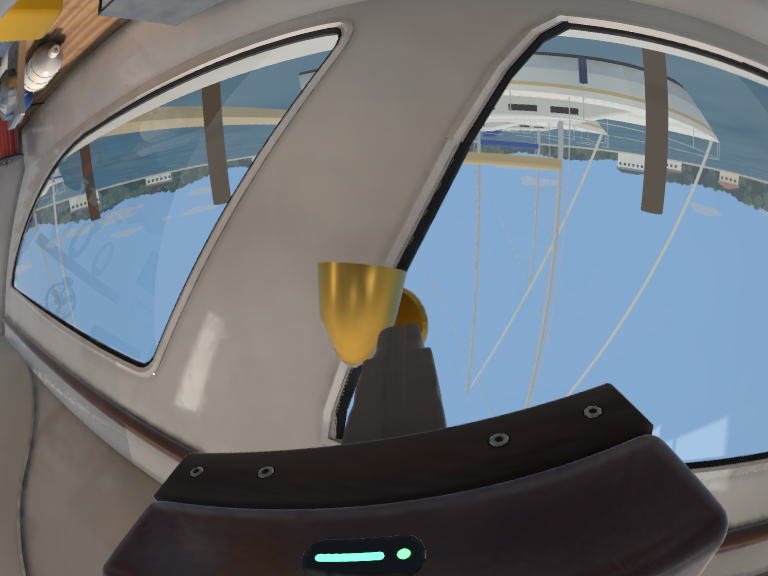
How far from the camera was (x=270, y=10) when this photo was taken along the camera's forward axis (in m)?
0.439

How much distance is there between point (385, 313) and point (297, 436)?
0.232m

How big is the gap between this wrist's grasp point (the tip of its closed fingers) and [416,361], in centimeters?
5.2

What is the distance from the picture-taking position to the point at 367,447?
0.070 m

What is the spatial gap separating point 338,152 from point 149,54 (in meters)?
0.631

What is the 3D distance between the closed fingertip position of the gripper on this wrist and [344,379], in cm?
20.3

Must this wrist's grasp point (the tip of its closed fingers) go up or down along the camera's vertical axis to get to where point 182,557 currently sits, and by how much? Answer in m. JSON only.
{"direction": "down", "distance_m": 0.017}

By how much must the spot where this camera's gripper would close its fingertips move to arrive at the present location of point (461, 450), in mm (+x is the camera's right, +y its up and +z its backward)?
(5, -1, 121)

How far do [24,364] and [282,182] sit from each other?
4.147ft

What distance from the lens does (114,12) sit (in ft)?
0.993

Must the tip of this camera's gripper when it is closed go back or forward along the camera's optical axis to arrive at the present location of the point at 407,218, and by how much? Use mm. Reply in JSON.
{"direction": "forward", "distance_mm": 167}

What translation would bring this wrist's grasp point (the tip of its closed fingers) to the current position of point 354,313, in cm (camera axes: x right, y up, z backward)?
(-3.1, 1.3, -5.6)

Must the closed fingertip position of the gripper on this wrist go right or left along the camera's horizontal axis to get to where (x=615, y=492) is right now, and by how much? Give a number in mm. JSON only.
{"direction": "right", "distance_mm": 25}

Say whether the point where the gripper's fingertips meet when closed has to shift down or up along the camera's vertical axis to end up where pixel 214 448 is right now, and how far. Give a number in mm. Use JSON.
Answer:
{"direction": "down", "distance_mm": 201}

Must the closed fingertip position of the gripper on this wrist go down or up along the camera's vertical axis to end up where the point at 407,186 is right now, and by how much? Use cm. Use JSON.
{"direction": "up", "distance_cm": 13.9}

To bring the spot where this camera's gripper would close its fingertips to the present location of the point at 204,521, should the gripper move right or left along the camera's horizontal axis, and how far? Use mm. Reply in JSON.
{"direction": "left", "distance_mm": 45}

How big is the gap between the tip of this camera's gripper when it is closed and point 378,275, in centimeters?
7.0

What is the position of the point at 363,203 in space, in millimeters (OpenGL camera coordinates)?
(-23, 93, -373)

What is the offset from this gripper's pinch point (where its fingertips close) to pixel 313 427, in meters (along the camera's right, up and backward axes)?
(-0.092, -0.131, -0.191)

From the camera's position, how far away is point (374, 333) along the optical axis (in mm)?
249
